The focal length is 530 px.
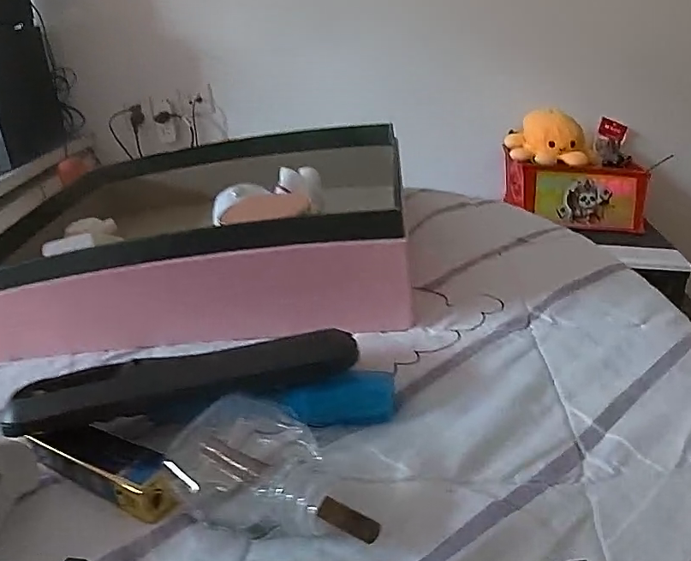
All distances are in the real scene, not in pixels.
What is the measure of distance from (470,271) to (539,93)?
113.5 cm

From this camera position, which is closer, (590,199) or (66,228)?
(66,228)

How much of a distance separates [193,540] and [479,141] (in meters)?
1.294

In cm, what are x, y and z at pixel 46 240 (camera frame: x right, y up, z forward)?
(-23.2, 4.4, 37.2)

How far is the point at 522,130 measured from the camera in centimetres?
116.9

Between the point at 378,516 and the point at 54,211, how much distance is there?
1.225ft

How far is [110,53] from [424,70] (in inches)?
31.84

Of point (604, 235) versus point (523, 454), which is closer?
point (523, 454)

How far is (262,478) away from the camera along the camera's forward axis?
15.0cm

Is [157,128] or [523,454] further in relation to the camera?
[157,128]

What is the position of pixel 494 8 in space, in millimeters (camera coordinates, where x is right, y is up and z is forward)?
(359, 692, 1147)

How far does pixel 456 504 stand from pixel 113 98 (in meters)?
1.452

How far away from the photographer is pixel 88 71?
126.4 centimetres

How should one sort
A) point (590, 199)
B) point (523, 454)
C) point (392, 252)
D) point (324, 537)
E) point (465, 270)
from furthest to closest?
point (590, 199) > point (465, 270) > point (392, 252) > point (523, 454) > point (324, 537)

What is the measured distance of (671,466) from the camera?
148mm

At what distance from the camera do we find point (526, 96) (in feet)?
4.046

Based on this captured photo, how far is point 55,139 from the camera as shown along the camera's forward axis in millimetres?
1223

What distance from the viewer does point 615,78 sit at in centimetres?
117.8

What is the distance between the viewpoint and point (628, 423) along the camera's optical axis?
6.65 inches

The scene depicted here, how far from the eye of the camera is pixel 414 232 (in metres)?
0.346

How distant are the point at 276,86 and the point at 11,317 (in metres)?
1.142

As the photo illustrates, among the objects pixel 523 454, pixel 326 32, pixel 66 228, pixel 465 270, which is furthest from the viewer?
pixel 326 32

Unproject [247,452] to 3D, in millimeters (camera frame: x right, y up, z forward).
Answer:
(-31, -53, 158)
